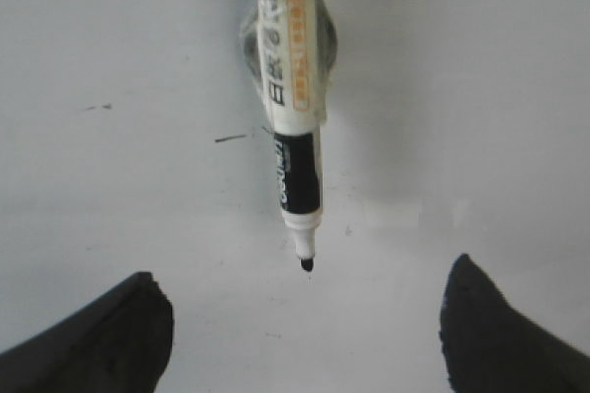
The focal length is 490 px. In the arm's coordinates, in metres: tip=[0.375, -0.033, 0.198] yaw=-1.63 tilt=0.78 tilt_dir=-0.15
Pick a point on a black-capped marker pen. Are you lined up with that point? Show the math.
Black-capped marker pen: at (294, 27)
Going straight down, the gripper lands at: (270, 383)
Gap right in the picture ≈ -0.008 m (as if seen from straight overhead; perspective puts the point's pixel right of the landing spot)
Gap up in the picture ≈ 0.078 m
Picture right, in the arm's axes = (cos(yaw), sin(yaw)) = (cos(-1.63), sin(-1.63)) = (-0.059, -0.998)
Picture up, in the arm's axes = (-sin(yaw), cos(yaw)) = (0.998, -0.059)
Move = gap right × picture right + gap up × picture up = -0.008 × (-0.059, -0.998) + 0.078 × (0.998, -0.059) = (0.078, 0.003) m
Goal = tip + move = (0.375, -0.033) + (0.078, 0.003) = (0.453, -0.030) m
Length of the move = √(0.078² + 0.003²) = 0.078 m
Lined up (within 0.02 m)? 0.078 ≥ 0.02, so no
